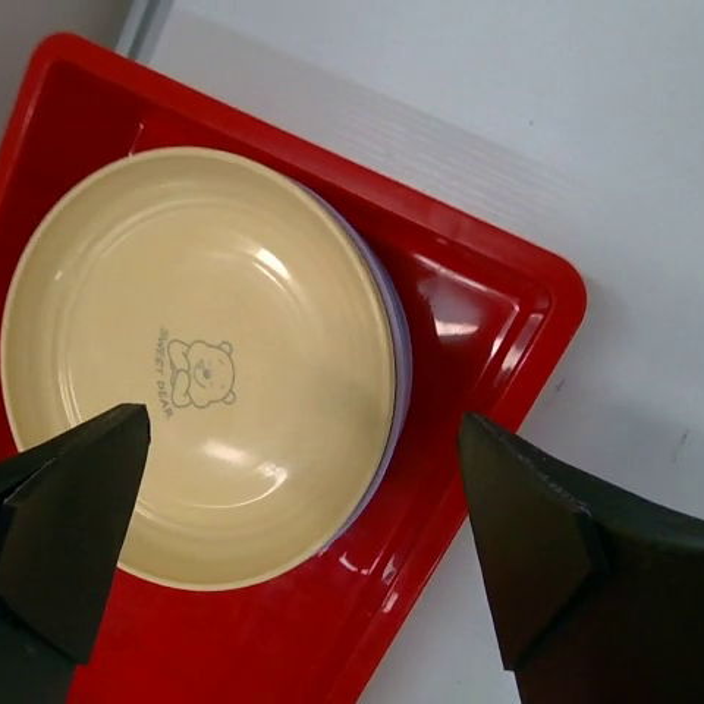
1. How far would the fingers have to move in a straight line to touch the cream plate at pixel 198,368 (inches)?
5.5
